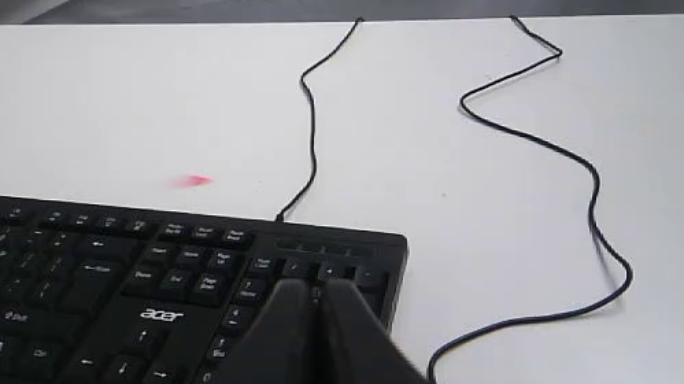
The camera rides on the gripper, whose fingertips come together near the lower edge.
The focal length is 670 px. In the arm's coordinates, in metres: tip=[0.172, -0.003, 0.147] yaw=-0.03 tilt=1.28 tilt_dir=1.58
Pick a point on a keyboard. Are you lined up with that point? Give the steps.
Keyboard: at (76, 287)
Where the gripper would land if it went straight down: below the image
Gap right in the image ≈ -0.140 m
Gap up in the image ≈ 0.179 m
Image right, in the arm's axes = (cos(yaw), sin(yaw)) = (cos(-0.03), sin(-0.03)) = (1.000, -0.030)
Image up, in the arm's axes = (-sin(yaw), cos(yaw)) = (0.030, 1.000)
Move = gap right · image right + gap up · image up = -0.140 · (1.000, -0.030) + 0.179 · (0.030, 1.000) = (-0.135, 0.183) m
Target = tip + move = (0.172, -0.003) + (-0.135, 0.183) = (0.037, 0.180) m
Length of the move = √((-0.135)² + 0.183²) = 0.227 m
Lined up (within 0.02 m)? 0.227 ≥ 0.02, so no
